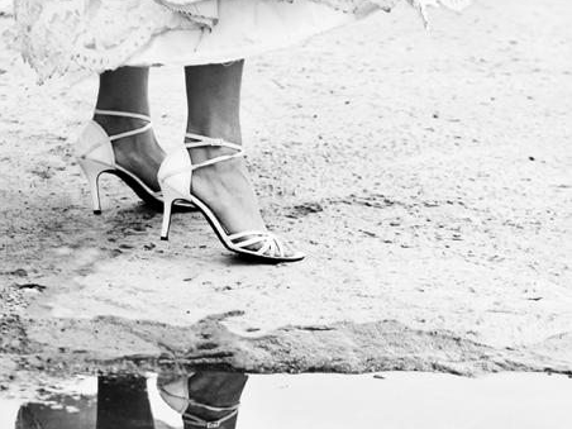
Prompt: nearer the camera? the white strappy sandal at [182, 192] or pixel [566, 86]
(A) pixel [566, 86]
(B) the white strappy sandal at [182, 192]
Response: (B) the white strappy sandal at [182, 192]

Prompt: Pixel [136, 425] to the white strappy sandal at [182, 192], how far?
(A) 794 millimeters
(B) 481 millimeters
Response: (B) 481 millimeters

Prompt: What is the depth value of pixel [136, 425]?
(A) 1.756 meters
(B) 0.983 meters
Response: (A) 1.756 meters

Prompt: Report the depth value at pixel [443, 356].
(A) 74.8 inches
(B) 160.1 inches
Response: (A) 74.8 inches

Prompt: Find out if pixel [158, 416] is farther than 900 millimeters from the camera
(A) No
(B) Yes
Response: (B) Yes

